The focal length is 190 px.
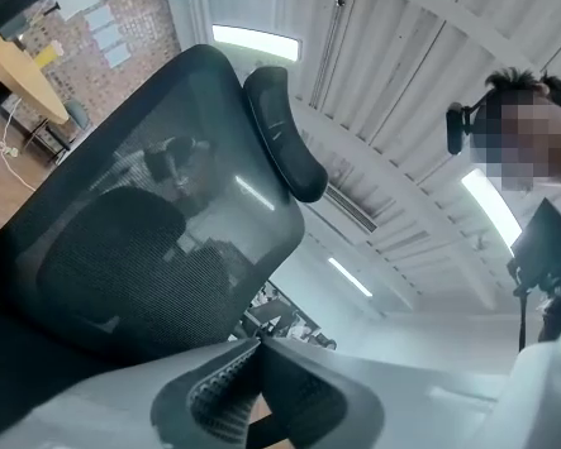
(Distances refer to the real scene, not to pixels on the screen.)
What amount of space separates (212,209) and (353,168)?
2618mm

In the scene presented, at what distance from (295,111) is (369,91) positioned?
3.240 ft

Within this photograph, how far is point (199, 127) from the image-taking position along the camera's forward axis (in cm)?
27.7

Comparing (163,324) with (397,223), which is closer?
(163,324)

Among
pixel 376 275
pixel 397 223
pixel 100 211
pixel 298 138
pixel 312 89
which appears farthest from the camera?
pixel 376 275

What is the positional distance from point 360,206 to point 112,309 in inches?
125.78

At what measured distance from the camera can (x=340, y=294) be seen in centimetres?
412.4

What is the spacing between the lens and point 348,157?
2220 millimetres

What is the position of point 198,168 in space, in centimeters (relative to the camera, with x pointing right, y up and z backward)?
(-13.2, 9.3, -28.7)

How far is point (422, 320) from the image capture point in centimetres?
272.0

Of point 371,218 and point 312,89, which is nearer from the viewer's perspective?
point 312,89

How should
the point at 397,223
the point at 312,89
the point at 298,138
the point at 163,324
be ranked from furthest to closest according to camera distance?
the point at 397,223 → the point at 312,89 → the point at 298,138 → the point at 163,324

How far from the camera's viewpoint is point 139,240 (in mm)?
219

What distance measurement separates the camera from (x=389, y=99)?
63.36 inches

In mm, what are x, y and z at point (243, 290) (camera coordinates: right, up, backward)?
(-79, -146, -399)

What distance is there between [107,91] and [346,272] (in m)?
4.834

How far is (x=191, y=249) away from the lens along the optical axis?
29.1 centimetres

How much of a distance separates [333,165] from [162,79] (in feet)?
9.220

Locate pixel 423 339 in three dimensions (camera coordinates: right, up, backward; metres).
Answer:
(2.408, -1.816, -2.471)

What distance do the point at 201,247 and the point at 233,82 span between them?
31.6cm

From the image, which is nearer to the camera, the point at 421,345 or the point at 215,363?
the point at 215,363

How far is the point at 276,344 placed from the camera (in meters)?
0.090

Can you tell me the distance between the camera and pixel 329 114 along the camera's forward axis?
2.218 meters
